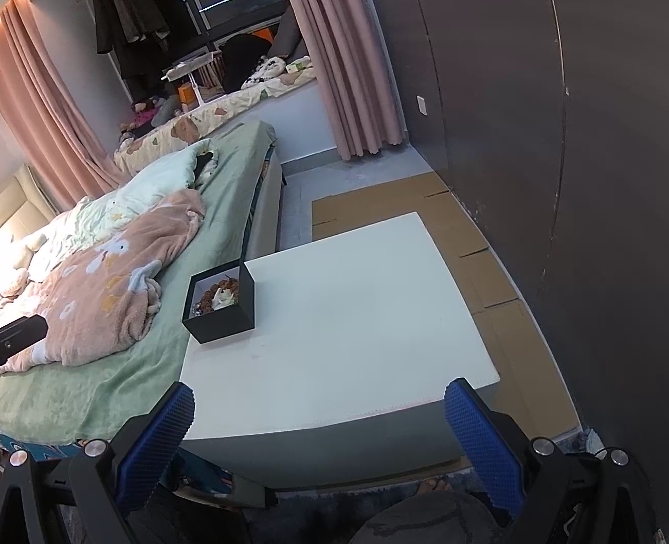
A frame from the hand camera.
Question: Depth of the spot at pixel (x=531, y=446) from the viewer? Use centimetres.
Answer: 6 centimetres

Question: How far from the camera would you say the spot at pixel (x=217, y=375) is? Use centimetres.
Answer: 43 centimetres

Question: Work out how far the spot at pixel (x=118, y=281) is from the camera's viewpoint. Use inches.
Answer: 23 inches

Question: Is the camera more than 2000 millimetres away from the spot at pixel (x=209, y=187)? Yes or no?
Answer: No

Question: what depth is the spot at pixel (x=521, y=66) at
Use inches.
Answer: 20 inches

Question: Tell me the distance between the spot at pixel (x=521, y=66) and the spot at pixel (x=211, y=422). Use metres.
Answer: 0.91 metres

